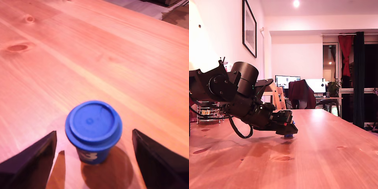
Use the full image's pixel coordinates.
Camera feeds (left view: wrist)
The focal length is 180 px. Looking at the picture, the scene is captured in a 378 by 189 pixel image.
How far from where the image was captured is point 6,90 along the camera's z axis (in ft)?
0.601

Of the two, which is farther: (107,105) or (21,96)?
(21,96)

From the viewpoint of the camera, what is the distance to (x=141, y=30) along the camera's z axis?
0.901ft

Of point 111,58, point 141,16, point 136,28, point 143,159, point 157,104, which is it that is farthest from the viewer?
point 141,16

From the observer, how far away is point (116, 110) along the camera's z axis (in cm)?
16.8

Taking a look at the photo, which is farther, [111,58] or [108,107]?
[111,58]

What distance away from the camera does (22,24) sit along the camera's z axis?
0.937 feet

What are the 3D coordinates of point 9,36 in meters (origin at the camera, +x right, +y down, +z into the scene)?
(-0.126, -0.086, 0.259)

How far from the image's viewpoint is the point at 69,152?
0.456 feet

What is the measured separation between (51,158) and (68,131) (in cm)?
2.2

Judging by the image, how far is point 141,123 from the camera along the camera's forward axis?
0.520 ft

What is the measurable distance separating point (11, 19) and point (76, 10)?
11.4 centimetres

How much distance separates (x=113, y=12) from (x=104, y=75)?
0.169m

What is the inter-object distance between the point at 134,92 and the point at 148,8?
7.253 feet

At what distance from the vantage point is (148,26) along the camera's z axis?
283mm

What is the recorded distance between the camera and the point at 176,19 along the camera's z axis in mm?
1885

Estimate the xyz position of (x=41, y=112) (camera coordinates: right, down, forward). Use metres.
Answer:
(-0.050, 0.017, 0.165)
